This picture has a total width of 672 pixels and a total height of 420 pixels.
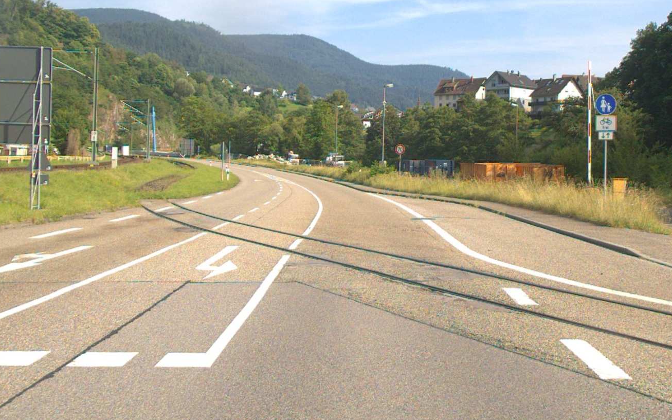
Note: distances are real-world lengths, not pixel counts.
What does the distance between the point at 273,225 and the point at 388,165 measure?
42915mm

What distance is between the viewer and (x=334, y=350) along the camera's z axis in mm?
6841

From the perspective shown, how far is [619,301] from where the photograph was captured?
9462mm

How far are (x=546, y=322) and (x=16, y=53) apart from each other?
72.7 ft

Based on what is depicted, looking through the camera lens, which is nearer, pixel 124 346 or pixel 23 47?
pixel 124 346

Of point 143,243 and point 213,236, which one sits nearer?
point 143,243

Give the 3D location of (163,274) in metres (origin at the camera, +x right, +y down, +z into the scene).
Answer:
(-2.35, 0.84, 11.59)

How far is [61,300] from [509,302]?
4.98 m

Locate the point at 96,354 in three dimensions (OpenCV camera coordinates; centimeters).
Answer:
(-185, 107, 661)

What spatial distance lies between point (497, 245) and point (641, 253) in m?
2.77

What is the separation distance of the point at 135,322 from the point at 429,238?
10.6 meters

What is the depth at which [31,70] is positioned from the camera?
2593 cm

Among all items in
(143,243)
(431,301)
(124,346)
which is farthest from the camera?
(143,243)

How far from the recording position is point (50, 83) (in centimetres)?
2589

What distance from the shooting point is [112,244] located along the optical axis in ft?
54.5

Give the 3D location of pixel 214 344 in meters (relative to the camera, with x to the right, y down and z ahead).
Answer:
(-0.99, 1.05, 6.95)

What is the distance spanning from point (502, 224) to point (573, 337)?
15.6 m

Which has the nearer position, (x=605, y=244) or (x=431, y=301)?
(x=431, y=301)

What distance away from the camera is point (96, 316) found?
8332 millimetres

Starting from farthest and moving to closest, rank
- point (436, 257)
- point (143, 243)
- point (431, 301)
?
point (143, 243) → point (436, 257) → point (431, 301)

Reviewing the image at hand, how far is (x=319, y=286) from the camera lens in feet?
34.3

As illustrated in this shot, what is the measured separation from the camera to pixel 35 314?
8372 millimetres

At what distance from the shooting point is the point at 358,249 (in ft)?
49.7
